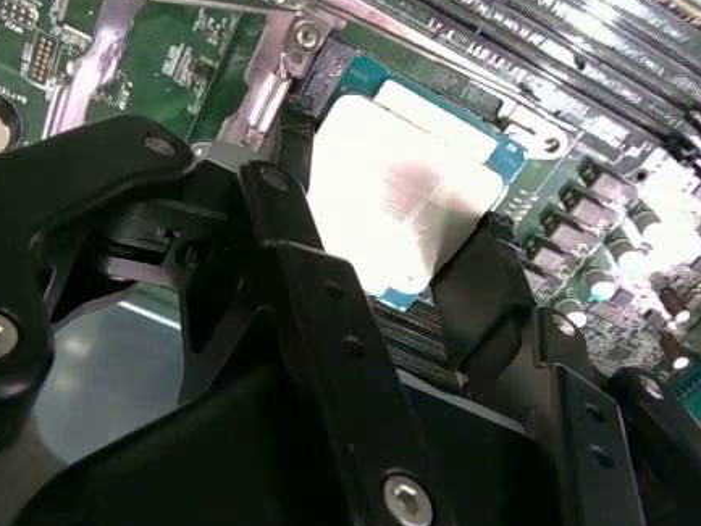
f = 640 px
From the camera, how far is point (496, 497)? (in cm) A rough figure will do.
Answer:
8
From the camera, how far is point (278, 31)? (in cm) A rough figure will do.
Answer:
17
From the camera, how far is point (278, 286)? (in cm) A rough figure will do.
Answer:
8
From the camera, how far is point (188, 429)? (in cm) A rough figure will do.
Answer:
7
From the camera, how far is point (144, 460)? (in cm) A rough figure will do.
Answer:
6
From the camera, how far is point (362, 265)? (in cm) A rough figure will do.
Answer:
15
